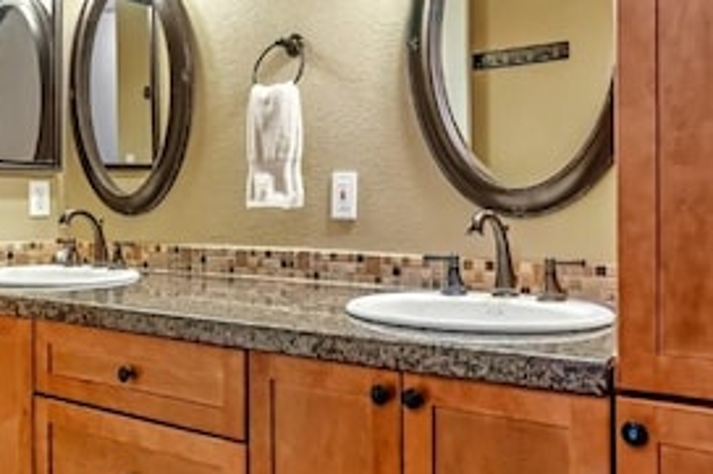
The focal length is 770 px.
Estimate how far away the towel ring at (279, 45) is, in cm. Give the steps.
Opposite edges: (253, 63), (305, 63)
Real size ≈ 14.0 cm
Apparent size = 305 - 253 = 52 px
Depth = focal length * real size / apparent size = 770 * 14.0 / 52 = 207.3 cm
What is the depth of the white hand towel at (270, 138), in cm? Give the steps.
Opposite edges: (274, 82), (274, 209)
Real size ≈ 32.3 cm
Apparent size = 209 - 82 = 127 px
Depth = focal length * real size / apparent size = 770 * 32.3 / 127 = 195.8 cm
